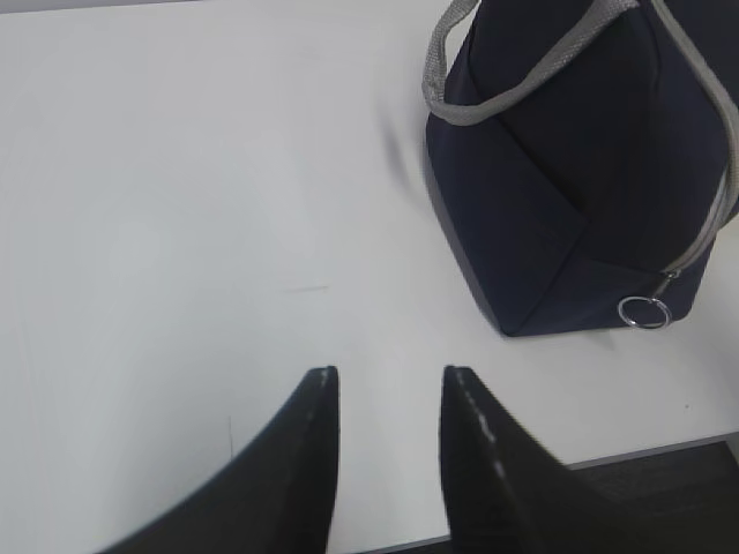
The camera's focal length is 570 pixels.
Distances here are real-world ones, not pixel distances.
Between the point at x=618, y=242 and the point at x=277, y=125, the distance is 0.367 m.
As far as I can tell, the point at x=186, y=528 is 0.065 m from the camera.
The distance from the camera to the point at x=165, y=216 is 0.523 m.
